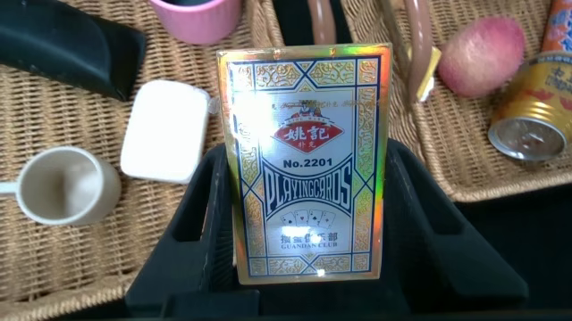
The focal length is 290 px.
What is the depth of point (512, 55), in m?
0.265
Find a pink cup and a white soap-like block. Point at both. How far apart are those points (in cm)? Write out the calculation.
Pink cup: at (197, 16), depth ≈ 23.9 cm
White soap-like block: at (164, 131), depth ≈ 23.1 cm
Difference across the image ≈ 10.0 cm
Depth difference = 23.9 − 23.1 = 0.8 cm
Straight-line distance = √(difference across the image² + depth difference²) = √(10.0² + 0.8²) = 10.0 cm
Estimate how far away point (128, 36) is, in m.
0.258
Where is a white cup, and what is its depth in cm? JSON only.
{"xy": [59, 185], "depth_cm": 22.9}
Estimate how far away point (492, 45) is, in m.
0.262
